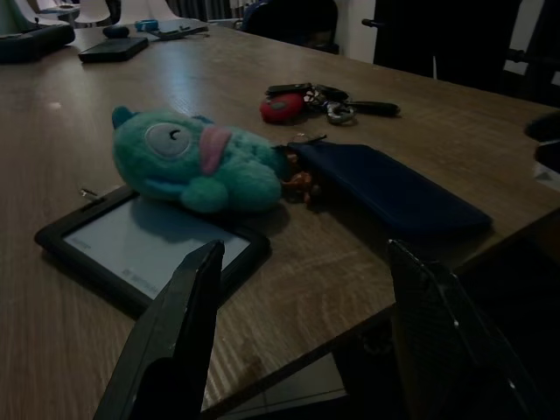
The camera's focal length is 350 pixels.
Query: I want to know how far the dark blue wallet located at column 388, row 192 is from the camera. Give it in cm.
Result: 19.3 cm
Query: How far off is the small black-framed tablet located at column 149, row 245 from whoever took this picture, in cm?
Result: 17.9 cm
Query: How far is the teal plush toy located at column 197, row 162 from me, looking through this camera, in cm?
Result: 19.1 cm
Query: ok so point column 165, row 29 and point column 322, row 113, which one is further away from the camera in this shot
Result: point column 165, row 29
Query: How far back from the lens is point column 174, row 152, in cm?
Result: 18.9 cm
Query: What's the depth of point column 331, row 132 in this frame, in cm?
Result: 31.6 cm
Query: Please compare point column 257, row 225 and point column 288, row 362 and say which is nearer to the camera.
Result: point column 288, row 362
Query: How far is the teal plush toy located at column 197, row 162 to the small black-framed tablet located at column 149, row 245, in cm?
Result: 5.1 cm
